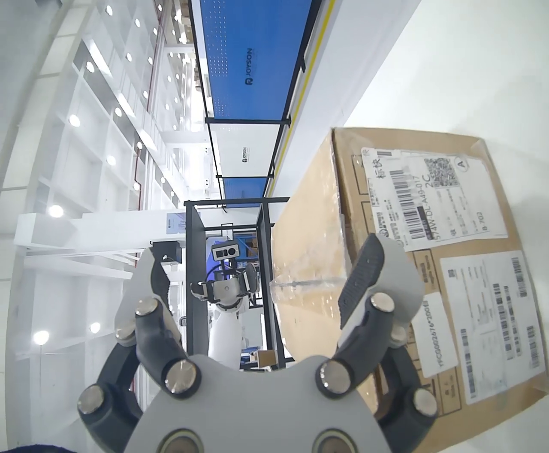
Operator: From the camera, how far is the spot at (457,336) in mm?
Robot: 131 mm
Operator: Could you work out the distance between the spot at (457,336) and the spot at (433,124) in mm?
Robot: 232 mm
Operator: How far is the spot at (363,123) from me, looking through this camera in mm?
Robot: 364 mm
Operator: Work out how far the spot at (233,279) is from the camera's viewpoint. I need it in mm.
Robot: 439 mm
